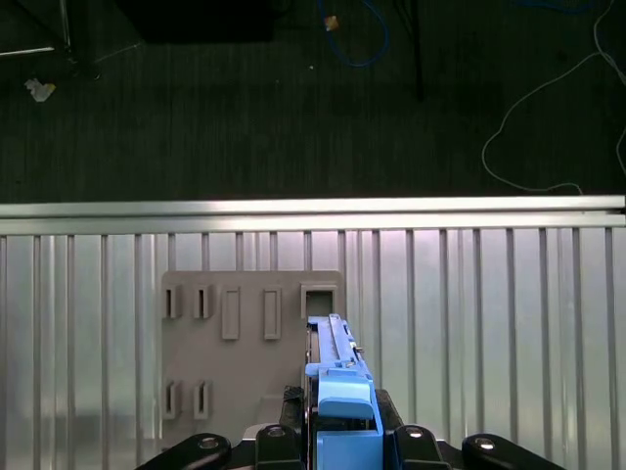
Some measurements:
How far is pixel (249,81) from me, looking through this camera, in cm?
128.6 centimeters
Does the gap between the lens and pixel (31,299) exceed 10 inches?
yes
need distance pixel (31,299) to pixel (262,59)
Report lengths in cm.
108.8 centimeters
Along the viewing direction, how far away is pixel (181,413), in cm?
43.0 centimeters
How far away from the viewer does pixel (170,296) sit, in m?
0.427 meters
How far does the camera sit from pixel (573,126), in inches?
51.4 inches
